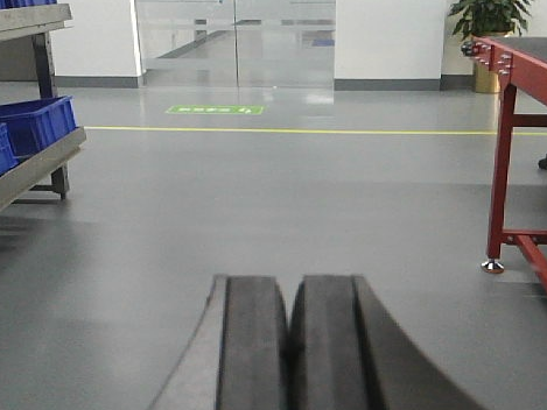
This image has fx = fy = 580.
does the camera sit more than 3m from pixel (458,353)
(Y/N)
N

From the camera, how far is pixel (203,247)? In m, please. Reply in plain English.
In this image, the depth of pixel (203,247) is roughly 2.23m.

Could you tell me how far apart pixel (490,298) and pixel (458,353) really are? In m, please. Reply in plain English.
distance from pixel (490,298) to pixel (458,353) is roughly 0.32m

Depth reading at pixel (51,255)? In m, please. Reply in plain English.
Pixel (51,255) has a depth from the camera of 2.20m.

